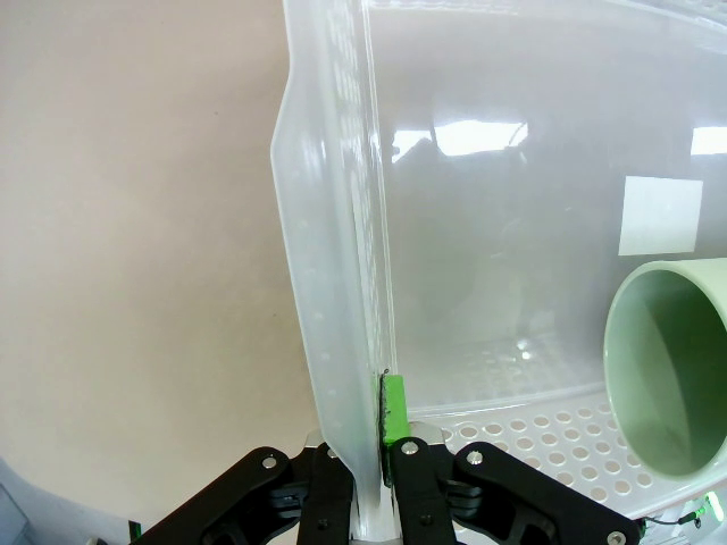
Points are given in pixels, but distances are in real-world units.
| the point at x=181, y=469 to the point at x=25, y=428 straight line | 18.2 centimetres. |
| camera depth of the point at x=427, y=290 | 18.0 centimetres. |
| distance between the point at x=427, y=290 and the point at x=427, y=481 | 10.4 centimetres. |
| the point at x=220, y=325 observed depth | 19.8 centimetres. |
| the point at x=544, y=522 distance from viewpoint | 7.0 centimetres. |
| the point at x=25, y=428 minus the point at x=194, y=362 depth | 5.8 centimetres. |
